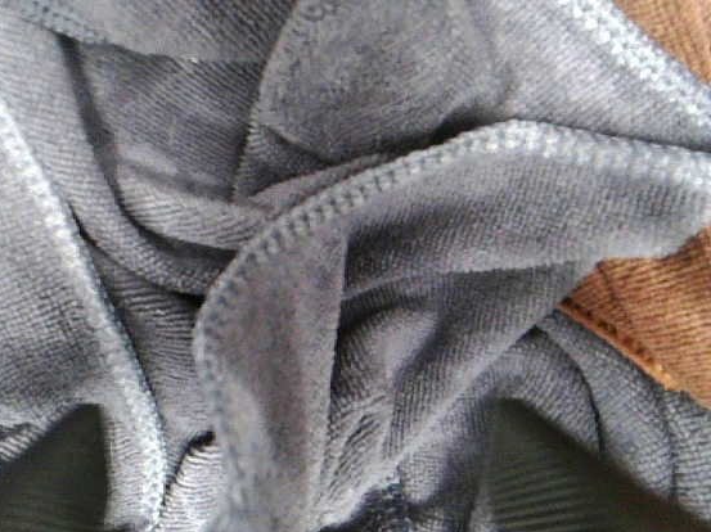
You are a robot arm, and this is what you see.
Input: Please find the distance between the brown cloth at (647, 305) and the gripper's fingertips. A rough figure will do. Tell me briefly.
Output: The brown cloth at (647, 305) sits 0.08 m from the gripper's fingertips.
